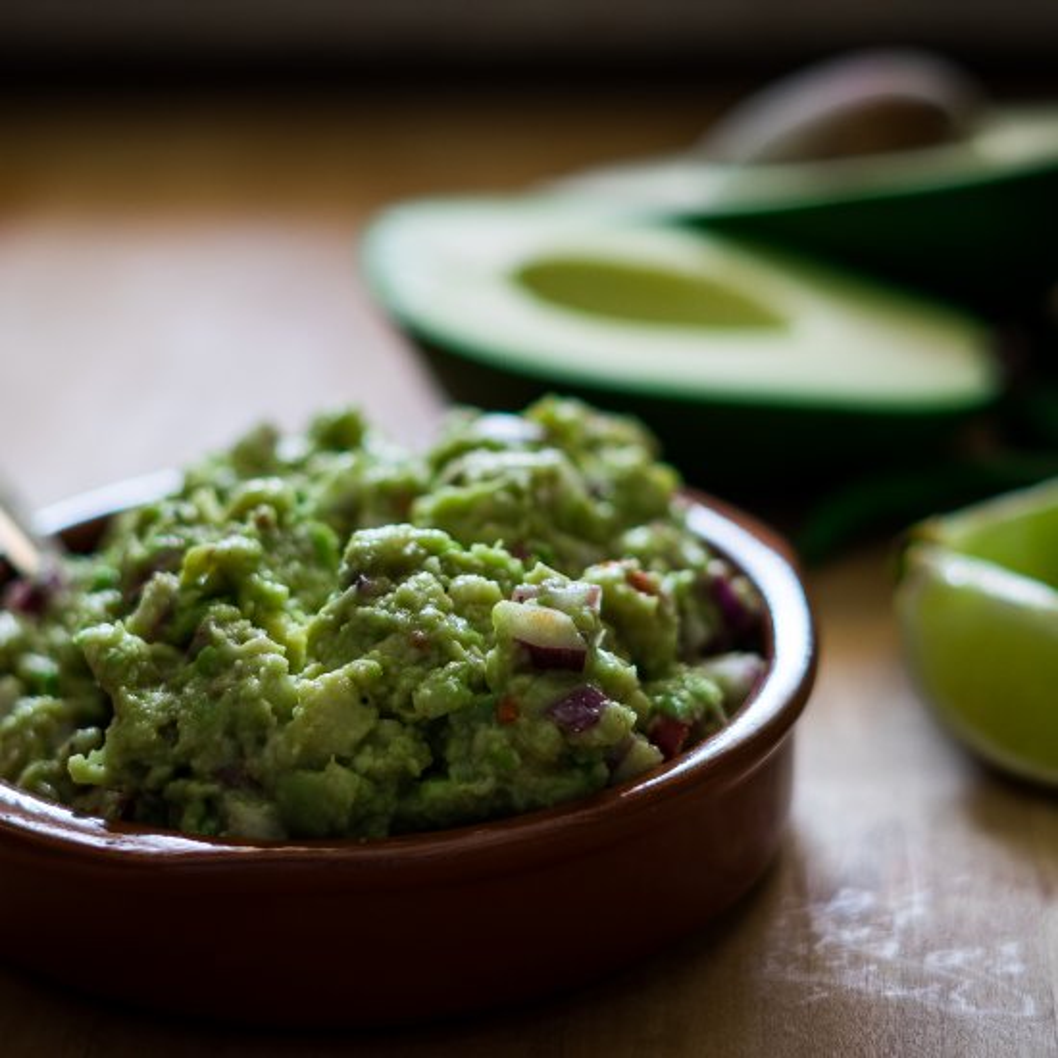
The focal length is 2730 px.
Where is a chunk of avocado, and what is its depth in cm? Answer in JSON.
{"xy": [680, 337], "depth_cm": 46.0}
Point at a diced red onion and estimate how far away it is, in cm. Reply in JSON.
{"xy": [554, 656], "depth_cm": 33.1}
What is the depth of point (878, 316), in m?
0.475
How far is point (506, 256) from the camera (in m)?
0.478
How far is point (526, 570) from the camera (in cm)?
35.2
